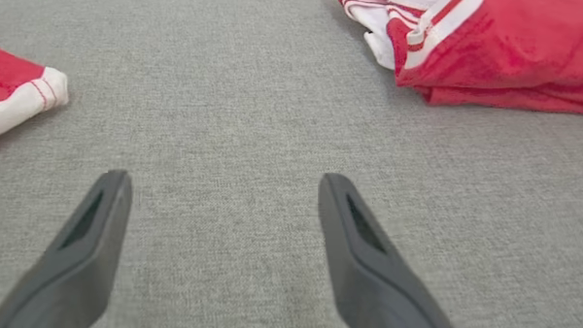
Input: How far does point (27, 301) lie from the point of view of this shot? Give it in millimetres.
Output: 71 mm
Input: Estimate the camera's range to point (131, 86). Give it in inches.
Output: 9.3 in
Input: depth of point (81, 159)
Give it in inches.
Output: 7.7 in
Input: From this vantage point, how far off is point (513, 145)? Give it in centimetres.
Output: 24.4 cm
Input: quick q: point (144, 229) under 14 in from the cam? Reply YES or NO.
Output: YES
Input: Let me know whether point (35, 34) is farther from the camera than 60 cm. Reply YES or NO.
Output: NO
